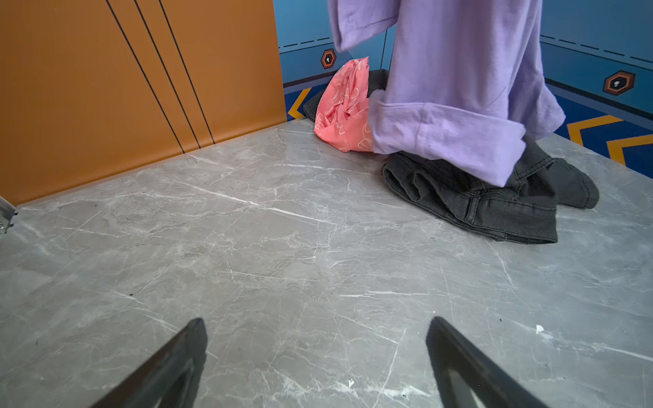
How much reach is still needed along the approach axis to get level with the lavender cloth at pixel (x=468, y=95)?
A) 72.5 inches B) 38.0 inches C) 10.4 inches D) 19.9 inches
C
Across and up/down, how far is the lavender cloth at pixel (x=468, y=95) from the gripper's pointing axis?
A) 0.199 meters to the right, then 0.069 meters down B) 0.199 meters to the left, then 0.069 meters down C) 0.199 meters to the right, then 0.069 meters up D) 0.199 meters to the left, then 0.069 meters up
C
